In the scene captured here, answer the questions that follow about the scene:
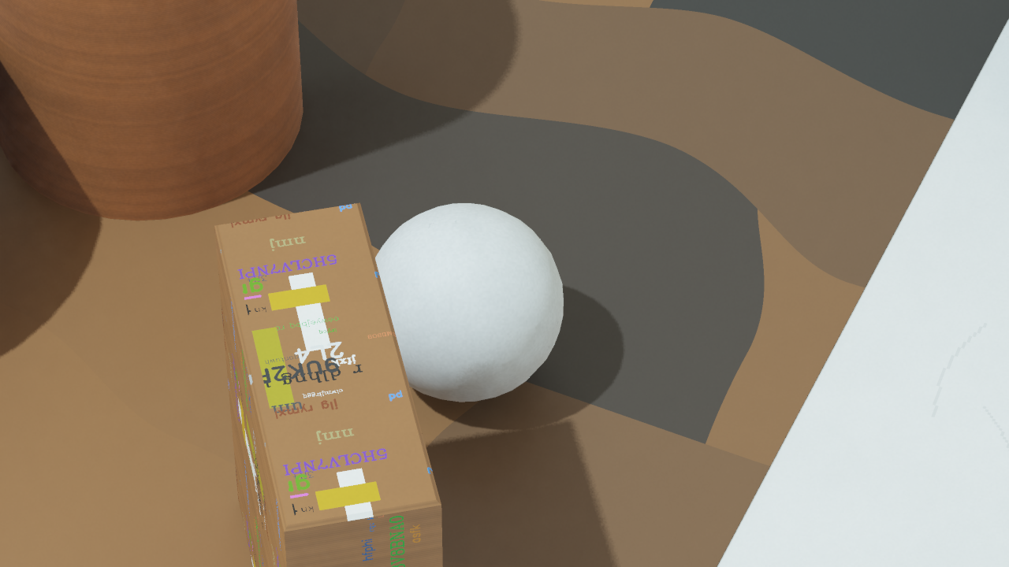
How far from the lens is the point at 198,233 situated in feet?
2.611

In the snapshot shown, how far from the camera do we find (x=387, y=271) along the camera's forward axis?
74.0 centimetres

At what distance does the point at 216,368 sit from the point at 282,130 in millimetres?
67

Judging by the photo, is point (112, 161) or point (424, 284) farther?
point (112, 161)

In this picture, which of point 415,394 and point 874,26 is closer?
point 415,394

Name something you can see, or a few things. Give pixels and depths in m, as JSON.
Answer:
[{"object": "box", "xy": [322, 398], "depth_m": 0.649}]

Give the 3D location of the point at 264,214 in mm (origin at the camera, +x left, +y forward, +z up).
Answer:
(55, 800, 16)

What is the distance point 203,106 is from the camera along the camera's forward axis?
0.778 meters

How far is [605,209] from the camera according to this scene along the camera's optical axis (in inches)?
31.55

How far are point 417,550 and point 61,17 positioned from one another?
0.576 ft

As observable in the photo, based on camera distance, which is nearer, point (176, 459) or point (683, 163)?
point (176, 459)

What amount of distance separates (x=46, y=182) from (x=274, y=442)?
0.583 ft

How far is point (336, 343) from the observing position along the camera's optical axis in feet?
2.160

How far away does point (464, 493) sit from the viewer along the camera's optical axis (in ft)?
2.440

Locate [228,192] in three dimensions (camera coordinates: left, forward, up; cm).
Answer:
(6.3, 80.1, 2.1)

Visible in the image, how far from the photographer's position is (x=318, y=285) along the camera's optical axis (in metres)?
0.669

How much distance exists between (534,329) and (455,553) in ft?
0.164

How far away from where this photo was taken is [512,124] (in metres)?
0.820
